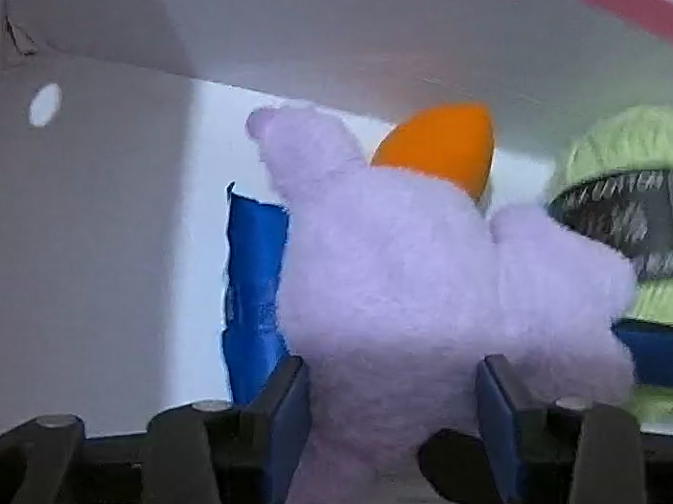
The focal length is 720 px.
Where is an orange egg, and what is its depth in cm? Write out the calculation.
Location: (448, 143)
Edge pixels: (399, 125), (492, 157)
Size in pixels = sqrt((492 - 399)^2 + (157 - 125)^2) = 98 px
Physical size: about 3.2 cm
Depth = focal length * physical size / size in pixels = 720 * 3.2 / 98 = 23.5 cm
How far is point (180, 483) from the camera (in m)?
0.078
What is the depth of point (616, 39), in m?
0.225
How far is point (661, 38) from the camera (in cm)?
22.5
